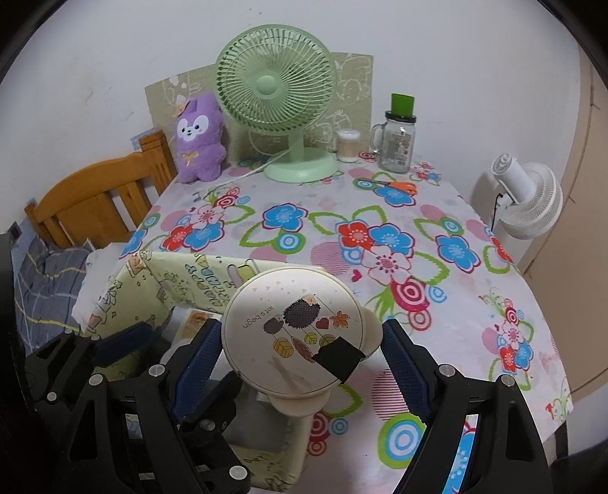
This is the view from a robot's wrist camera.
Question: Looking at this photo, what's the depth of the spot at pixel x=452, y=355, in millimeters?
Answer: about 201 millimeters

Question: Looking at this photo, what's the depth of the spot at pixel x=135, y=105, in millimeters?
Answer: about 418 millimeters

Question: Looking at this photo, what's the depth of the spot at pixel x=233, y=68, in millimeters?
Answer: about 279 millimeters

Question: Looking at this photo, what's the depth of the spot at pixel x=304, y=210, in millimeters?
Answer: about 393 millimeters

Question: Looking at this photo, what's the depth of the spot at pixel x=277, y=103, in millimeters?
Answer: about 317 millimeters

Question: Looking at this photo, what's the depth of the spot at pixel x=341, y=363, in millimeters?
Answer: about 100 millimeters

